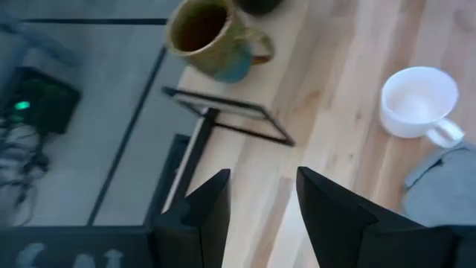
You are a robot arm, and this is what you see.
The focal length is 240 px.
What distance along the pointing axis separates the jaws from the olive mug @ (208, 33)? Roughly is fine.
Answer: Looks like 0.28 m.
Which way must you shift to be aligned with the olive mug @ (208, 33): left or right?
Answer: Confirmed: left.
